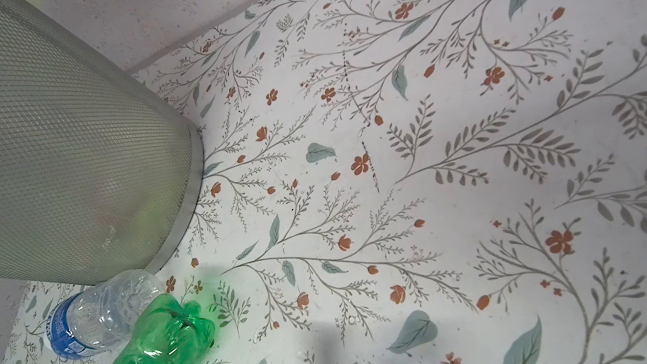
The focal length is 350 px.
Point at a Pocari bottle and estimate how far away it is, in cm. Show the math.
Pixel: (93, 319)
Edge pixels: (50, 343), (163, 285)
Span in the image = √((163 − 50)² + (343 − 285)²) = 127 px
Actual span ≈ 12.3 cm
Depth = focal length × actual span / span in the image = 350 × 12.3 / 127 = 33.9 cm
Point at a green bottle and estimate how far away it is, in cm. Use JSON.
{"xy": [166, 348], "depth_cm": 27.9}
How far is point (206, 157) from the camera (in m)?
0.404
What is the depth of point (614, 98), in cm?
20.0
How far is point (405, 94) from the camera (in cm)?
27.9
